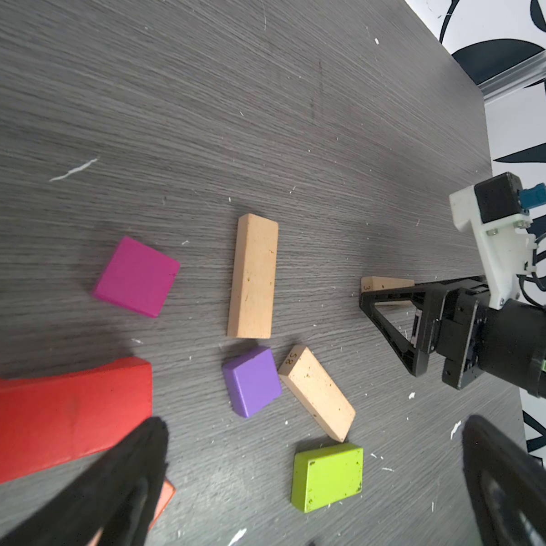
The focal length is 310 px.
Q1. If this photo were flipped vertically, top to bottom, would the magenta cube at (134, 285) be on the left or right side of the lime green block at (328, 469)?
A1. Left

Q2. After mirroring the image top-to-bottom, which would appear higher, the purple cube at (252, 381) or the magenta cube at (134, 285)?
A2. The purple cube

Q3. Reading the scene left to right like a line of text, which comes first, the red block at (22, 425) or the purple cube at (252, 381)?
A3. The red block

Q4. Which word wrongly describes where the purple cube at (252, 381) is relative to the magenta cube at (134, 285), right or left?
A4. Left

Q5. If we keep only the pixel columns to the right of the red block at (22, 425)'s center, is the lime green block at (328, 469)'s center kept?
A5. Yes

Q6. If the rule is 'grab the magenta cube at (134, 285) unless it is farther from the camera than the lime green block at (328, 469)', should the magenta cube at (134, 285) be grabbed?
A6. Yes

